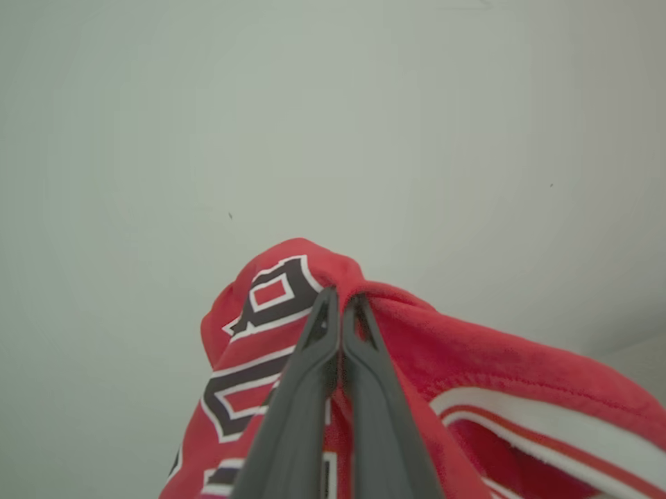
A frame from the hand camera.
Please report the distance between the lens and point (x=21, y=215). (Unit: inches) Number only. 18.6
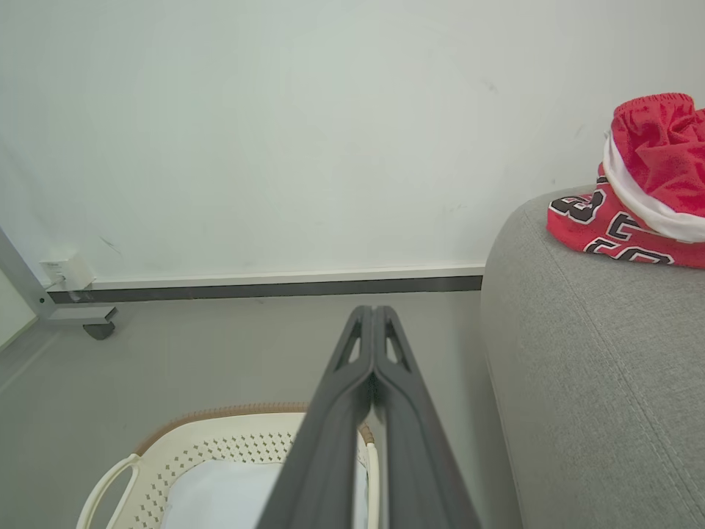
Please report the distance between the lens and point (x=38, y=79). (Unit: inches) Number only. 29.1
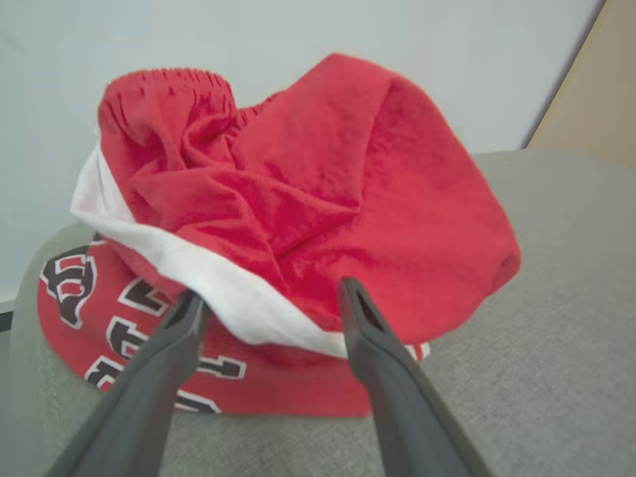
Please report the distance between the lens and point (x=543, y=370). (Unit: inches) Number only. 6.2
